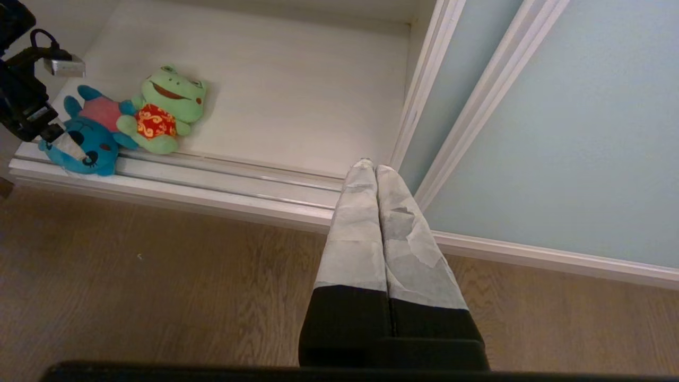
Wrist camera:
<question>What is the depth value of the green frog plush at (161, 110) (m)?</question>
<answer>Depth: 0.706 m.</answer>
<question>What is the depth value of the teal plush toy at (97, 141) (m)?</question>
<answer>Depth: 0.678 m.</answer>
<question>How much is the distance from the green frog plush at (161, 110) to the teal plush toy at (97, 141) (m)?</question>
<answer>approx 0.137 m</answer>
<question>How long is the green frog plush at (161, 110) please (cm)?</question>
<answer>About 17.1 cm.</answer>
